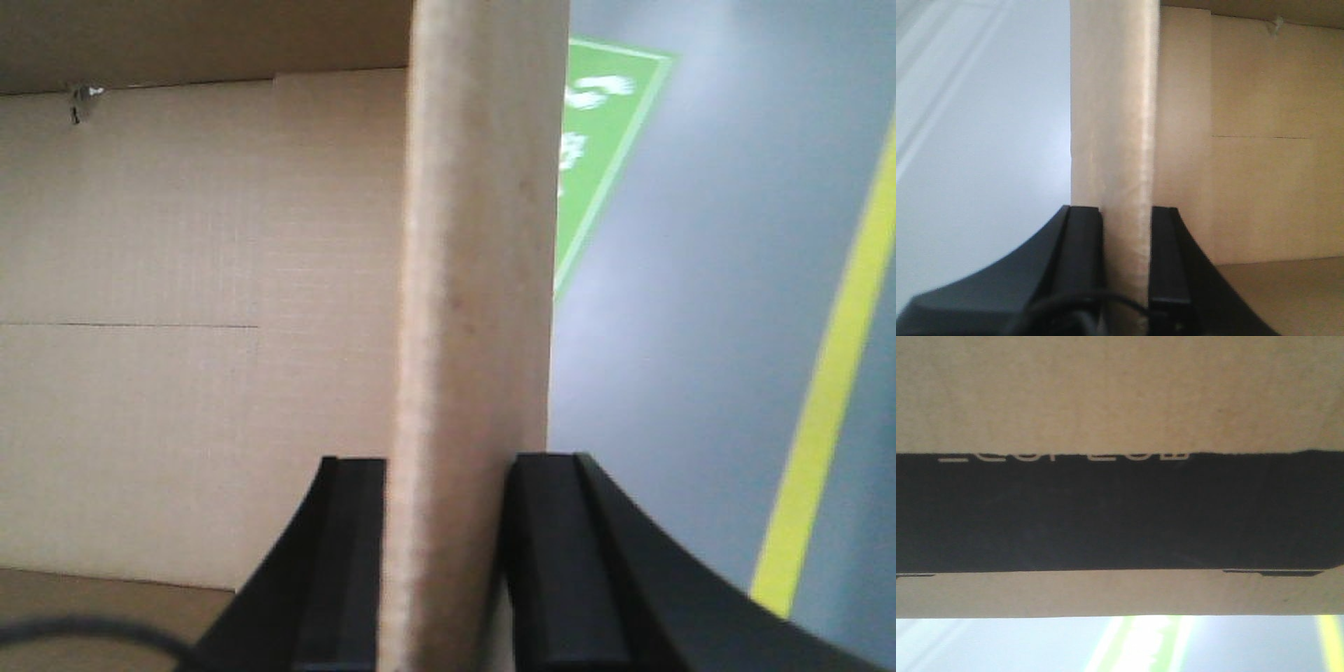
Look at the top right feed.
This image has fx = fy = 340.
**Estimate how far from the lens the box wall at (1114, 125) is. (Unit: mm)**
The box wall at (1114, 125) sits about 108 mm away.

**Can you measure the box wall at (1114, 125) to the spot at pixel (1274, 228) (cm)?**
~31.6 cm

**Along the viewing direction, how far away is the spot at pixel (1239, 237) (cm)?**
Roughly 35.9 cm from the viewpoint.

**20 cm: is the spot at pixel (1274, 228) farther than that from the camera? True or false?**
true

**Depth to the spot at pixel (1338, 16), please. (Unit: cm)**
36.3 cm from the camera.

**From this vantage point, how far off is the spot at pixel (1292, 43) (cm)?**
It's roughly 38.1 cm from the lens.

